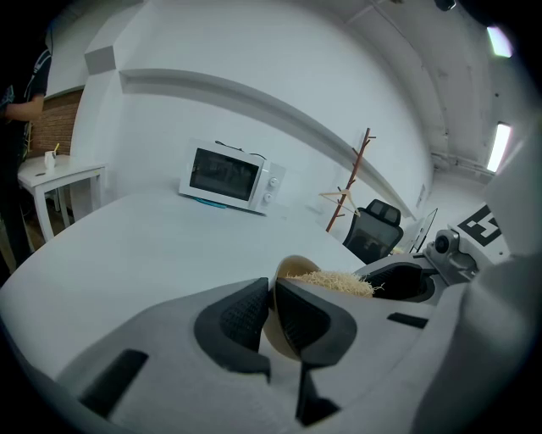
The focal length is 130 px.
deeper of point [321, 197] and point [335, 136] = point [321, 197]
point [366, 253] z-depth (centimetres) = 99.9
camera range to point [349, 266] (centimetres) = 42.6
closer to viewer point [175, 175] vs point [355, 231] = point [175, 175]
distance from camera to point [202, 238] (centimetres) = 30.8
distance point [321, 197] to point [349, 266] (centimetres) = 93.1
